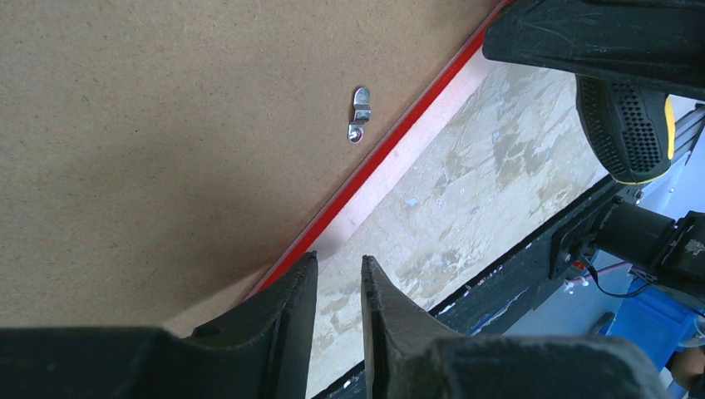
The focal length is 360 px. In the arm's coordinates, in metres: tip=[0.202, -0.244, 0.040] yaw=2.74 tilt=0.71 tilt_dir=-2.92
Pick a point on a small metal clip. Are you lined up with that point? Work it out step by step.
Small metal clip: pixel (361, 99)
Spot straight below the gripper: (323, 247)
Error right in the image: about 0.021 m
Error up in the image: about 0.061 m
Image right, in the arm's axes = (cos(yaw), sin(yaw)) = (cos(2.74), sin(2.74)) = (-0.920, 0.391)
Image up, in the arm's axes = (-sin(yaw), cos(yaw)) = (-0.391, -0.920)
Move = error right * image right + error up * image up = 0.021 * (-0.920, 0.391) + 0.061 * (-0.391, -0.920) = (-0.043, -0.048) m
New position = tip + move = (0.202, -0.244) + (-0.043, -0.048) = (0.159, -0.292) m
Distance to move = sqrt((-0.043)^2 + (-0.048)^2) = 0.064 m
Lined up (within 0.02 m)? 0.064 >= 0.02, so no
